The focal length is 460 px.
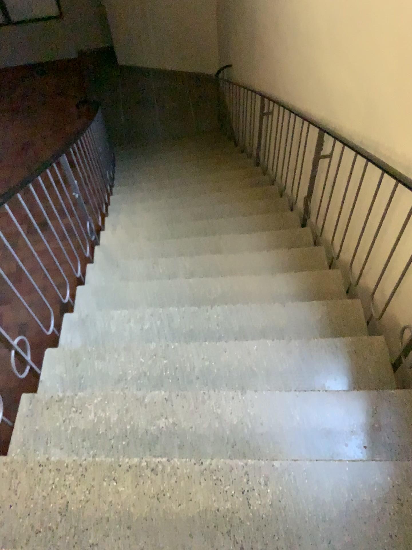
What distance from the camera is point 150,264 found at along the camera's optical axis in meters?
3.13

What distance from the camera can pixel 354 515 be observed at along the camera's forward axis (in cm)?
145

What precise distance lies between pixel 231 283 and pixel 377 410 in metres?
1.21

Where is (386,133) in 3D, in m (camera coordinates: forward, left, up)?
(2.23, -0.88, 0.66)

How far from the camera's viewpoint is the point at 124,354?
222 centimetres

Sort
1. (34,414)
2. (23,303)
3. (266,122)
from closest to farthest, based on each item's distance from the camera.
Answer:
(34,414) < (23,303) < (266,122)

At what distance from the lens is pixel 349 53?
252 cm

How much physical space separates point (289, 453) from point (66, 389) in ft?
3.22

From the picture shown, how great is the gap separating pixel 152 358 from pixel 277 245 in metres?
1.46

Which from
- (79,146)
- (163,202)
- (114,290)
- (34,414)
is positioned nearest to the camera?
(34,414)

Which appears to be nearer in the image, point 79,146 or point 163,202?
point 79,146

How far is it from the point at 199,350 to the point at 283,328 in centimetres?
46

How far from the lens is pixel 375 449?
1.68m

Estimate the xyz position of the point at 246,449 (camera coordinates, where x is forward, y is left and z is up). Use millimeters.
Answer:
(1646, -149, -643)

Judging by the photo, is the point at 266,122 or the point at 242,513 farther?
the point at 266,122

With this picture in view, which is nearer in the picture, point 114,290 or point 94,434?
point 94,434

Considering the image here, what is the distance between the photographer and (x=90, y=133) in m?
3.83

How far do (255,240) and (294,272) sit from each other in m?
0.57

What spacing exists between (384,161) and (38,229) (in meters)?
1.76

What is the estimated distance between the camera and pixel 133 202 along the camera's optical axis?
4309mm

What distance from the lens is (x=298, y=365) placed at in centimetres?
210

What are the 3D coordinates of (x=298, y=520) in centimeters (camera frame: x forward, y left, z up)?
(145, -29, -79)

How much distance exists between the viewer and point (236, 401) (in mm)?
1899
